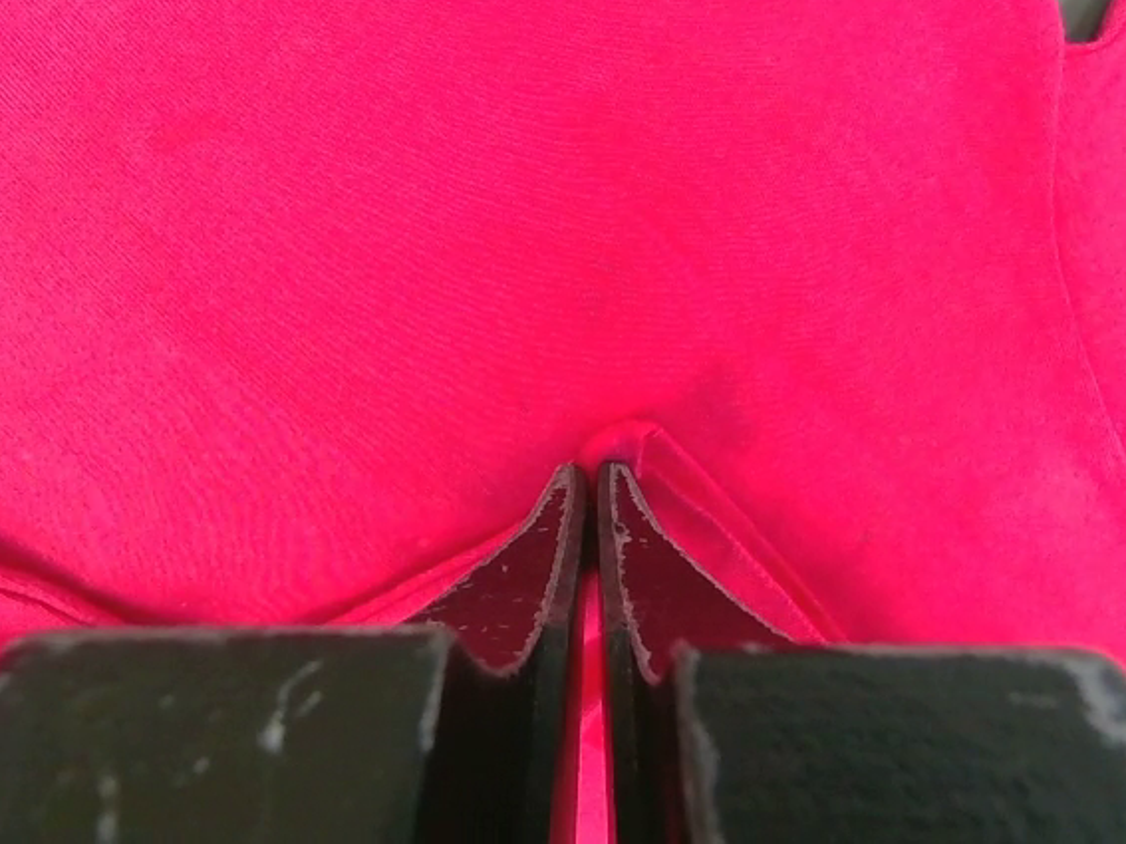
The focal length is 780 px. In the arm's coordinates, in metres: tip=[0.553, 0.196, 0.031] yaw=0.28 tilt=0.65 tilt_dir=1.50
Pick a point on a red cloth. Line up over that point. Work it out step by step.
Red cloth: at (692, 489)
Where the gripper would land: (591, 475)
Error right in the image ≈ 0.020 m
Error up in the image ≈ -0.005 m
Image right, in the arm's axes = (cos(yaw), sin(yaw)) = (cos(0.28), sin(0.28)) = (0.961, 0.276)
Image up, in the arm's axes = (-sin(yaw), cos(yaw)) = (-0.276, 0.961)
Move = error right * image right + error up * image up = 0.020 * (0.961, 0.276) + (-0.005) * (-0.276, 0.961) = (0.021, 0.001) m
New position = tip + move = (0.553, 0.196) + (0.021, 0.001) = (0.574, 0.197) m
Length of the move = sqrt(0.021^2 + 0.001^2) = 0.021 m
Lined up already (within 0.02 m)? 0.021 >= 0.02, so no
